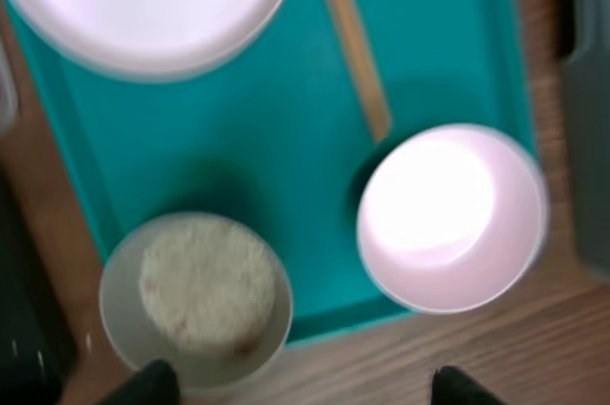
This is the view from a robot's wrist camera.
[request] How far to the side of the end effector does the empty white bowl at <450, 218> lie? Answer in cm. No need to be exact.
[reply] The horizontal offset in the image from the tool tip to the empty white bowl at <450, 218> is 10 centimetres to the right.
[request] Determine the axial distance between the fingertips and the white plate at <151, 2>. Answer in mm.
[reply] Counting only the direction the gripper points, the white plate at <151, 2> is ahead of the jaw tips by 257 millimetres.
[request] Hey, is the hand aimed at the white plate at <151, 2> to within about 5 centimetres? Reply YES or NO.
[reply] NO
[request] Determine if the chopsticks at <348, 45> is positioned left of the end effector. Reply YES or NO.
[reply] NO
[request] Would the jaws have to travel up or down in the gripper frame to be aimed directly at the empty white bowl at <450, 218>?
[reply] To aim directly at the empty white bowl at <450, 218>, the end effector must shift, in its own frame, down.
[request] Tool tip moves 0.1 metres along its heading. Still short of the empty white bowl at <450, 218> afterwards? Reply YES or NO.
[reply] YES
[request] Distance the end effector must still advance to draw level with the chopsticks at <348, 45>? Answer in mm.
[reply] Projected onto the approach axis, the distance from the fingertips to the chopsticks at <348, 45> comes to 255 millimetres.
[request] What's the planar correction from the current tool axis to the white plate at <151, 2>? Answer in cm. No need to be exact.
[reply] The sideways and vertical offset from the gripper's axis to the white plate at <151, 2> is 10 centimetres to the left and 6 centimetres up.
